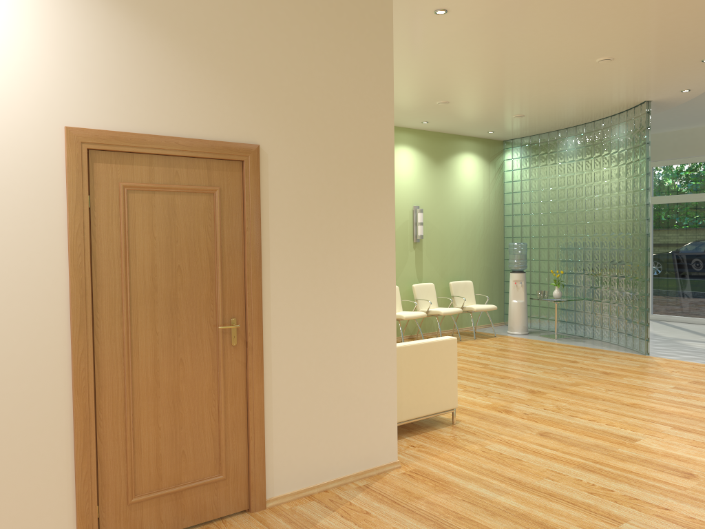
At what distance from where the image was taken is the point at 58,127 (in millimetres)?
2879

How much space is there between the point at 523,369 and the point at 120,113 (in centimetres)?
572

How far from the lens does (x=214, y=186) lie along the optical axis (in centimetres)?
337

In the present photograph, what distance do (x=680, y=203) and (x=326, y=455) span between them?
9.88m

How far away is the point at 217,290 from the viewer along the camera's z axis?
3.39m

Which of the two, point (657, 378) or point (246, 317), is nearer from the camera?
point (246, 317)

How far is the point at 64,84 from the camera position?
9.49 feet

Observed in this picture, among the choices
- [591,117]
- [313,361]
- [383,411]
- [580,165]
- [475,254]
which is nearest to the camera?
[313,361]

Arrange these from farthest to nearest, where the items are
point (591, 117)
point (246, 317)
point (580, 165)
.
point (580, 165) → point (591, 117) → point (246, 317)

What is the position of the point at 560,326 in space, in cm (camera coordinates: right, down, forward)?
(345, 103, 1012)

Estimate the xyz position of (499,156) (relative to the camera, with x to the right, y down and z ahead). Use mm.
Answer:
(2651, -1955, 11010)

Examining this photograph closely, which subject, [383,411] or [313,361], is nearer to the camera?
[313,361]

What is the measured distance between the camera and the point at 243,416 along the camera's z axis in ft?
11.5

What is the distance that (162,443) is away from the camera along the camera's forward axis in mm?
3221

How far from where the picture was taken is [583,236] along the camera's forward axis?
9.61m

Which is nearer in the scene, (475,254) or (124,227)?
(124,227)

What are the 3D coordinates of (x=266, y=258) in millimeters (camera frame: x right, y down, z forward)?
(-504, -34, 3560)

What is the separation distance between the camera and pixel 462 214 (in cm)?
1046

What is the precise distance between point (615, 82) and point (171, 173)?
5734 mm

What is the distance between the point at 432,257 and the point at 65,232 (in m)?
7.64

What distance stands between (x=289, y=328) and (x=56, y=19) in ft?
6.58

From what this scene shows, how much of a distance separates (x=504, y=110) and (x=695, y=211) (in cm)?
493

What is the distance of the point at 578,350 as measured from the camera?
8504mm
